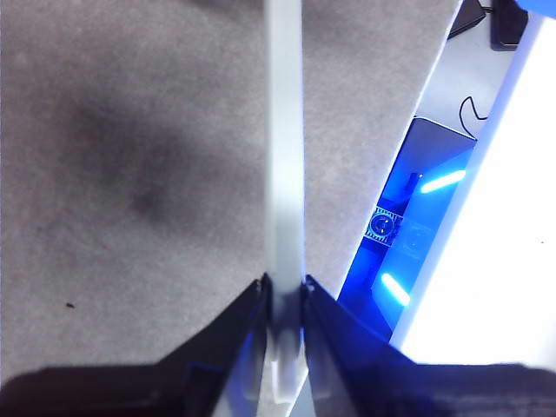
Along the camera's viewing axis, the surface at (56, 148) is 0.249 meters out.
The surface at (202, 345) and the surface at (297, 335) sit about 0.040 meters from each other.
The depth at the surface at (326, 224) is 0.253 meters.
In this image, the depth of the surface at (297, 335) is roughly 0.119 meters.
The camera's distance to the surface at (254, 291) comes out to 0.116 meters.
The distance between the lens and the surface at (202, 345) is 0.086 meters.
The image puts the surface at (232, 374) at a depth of 0.080 meters.
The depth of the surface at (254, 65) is 0.251 meters.
